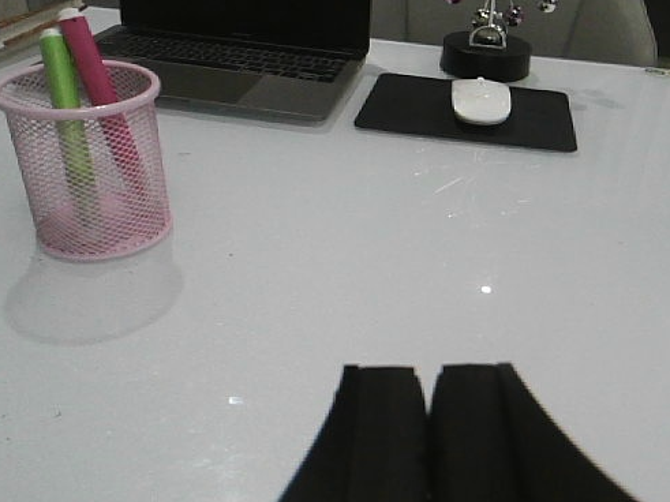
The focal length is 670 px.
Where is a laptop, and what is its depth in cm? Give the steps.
Pixel: (247, 15)
Opposite edges: (121, 9), (368, 24)
Size in pixels = sqrt((368 - 121)**2 + (24 - 9)**2) = 247 px
Actual size ~ 29.6 cm
Distance from the camera = focal length * actual size / size in pixels = 670 * 29.6 / 247 = 80.3 cm
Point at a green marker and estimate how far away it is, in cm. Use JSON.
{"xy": [53, 47], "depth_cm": 40.7}
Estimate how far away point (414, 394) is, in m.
0.11
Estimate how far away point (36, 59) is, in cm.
71.0
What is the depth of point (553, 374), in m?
0.36
